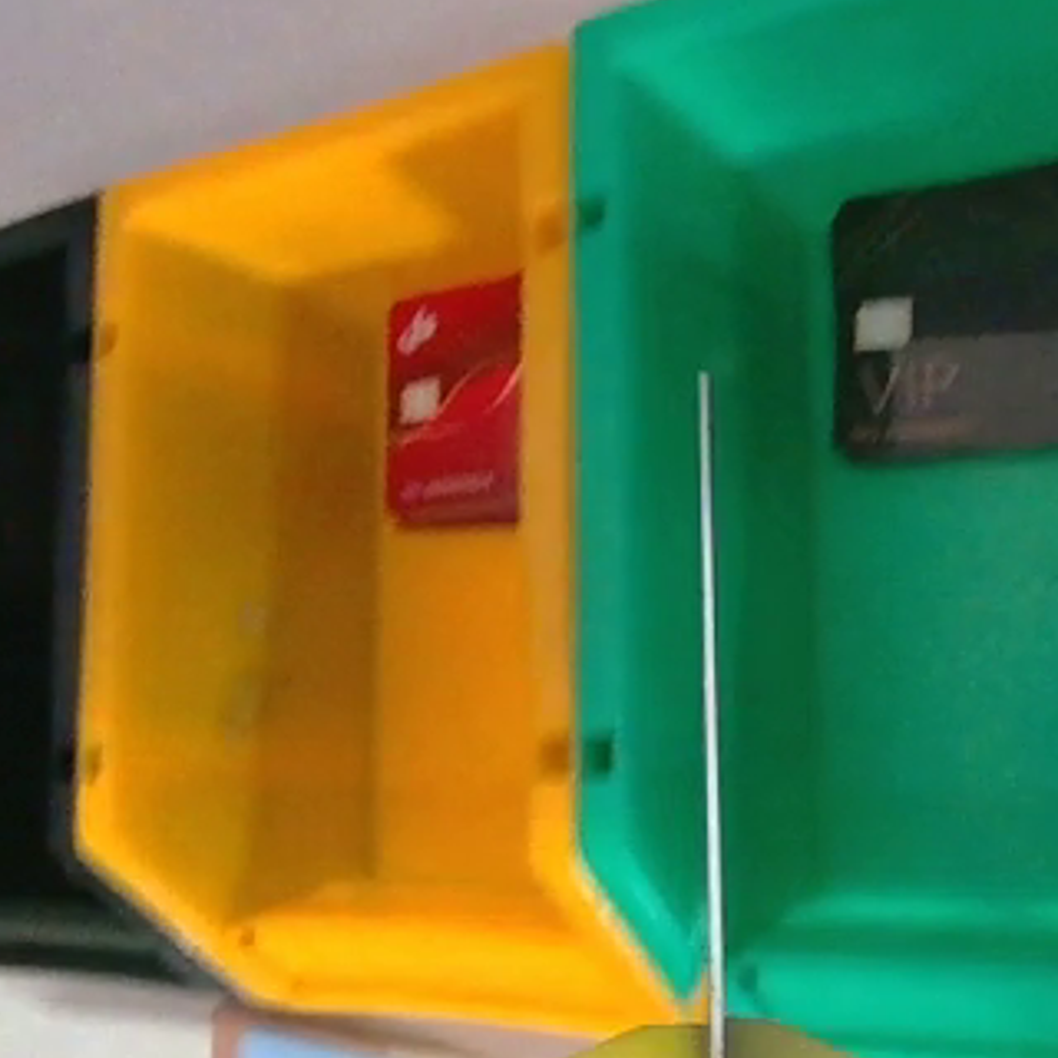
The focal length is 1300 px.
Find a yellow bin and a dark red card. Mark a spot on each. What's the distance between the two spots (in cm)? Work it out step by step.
Yellow bin: at (272, 662), depth ≈ 29.0 cm
Dark red card: at (457, 398), depth ≈ 30.2 cm
Gap across the image ≈ 7.3 cm
Depth gap = 30.2 - 29.0 = 1.2 cm
Straight-line distance = √(gap across the image² + depth gap²) = √(7.3² + 1.2²) = 7.4 cm
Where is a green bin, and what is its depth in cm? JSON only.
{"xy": [1033, 795], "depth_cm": 24.6}
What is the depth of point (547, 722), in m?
0.210
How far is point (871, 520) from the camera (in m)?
0.263
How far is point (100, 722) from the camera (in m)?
0.260
